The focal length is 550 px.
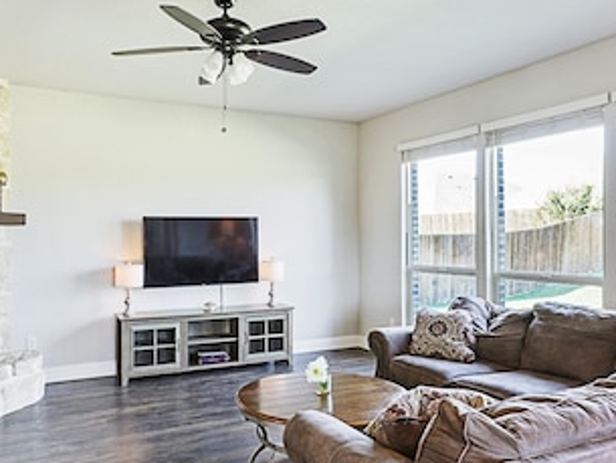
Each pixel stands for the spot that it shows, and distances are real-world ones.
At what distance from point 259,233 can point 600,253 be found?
10.8 ft

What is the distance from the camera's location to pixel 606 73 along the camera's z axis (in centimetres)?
412

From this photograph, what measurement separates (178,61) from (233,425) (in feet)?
9.15

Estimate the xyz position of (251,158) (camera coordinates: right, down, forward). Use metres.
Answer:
(-0.64, -0.81, 6.10)

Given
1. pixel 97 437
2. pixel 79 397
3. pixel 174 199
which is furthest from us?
pixel 174 199

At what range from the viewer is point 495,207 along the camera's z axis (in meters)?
5.16

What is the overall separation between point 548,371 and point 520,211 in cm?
164

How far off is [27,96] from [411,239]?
13.6 ft

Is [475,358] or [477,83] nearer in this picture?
[475,358]

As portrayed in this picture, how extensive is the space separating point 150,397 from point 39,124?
269 cm

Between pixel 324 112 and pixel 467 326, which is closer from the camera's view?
pixel 467 326

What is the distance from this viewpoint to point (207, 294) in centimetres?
579

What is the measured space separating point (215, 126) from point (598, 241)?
376 centimetres

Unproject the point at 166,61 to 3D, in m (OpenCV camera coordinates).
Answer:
(-1.12, -1.33, 4.29)

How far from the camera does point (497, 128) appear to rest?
500 centimetres

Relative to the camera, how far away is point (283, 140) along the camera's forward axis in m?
6.32

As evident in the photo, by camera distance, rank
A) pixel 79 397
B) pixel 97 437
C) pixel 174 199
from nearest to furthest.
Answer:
pixel 97 437 → pixel 79 397 → pixel 174 199

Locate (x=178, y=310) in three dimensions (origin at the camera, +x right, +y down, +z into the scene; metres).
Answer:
(-1.31, 0.79, 5.49)

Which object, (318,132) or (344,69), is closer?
(344,69)

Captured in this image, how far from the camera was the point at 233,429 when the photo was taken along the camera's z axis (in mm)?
3845

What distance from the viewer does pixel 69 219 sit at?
515 centimetres

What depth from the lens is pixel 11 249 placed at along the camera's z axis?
477 cm

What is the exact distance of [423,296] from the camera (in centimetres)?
605
